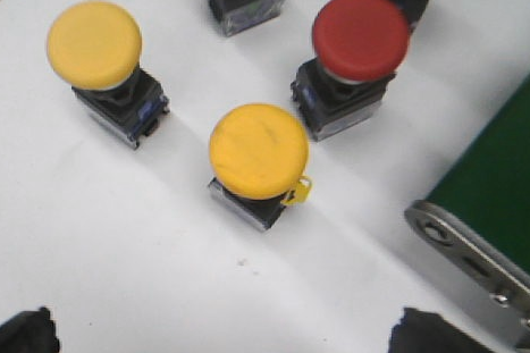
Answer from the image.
Prompt: Would a coin placed midway between the red button at pixel (x=360, y=32) and the yellow button at pixel (x=93, y=41) be on the left of the yellow button at pixel (x=93, y=41) in the photo?
Response: No

Prompt: Imagine looking back at the camera from the far side of the scene. Would the red button at pixel (x=360, y=32) be on your left or right compared to the yellow button at pixel (x=93, y=41)?
Response: Left

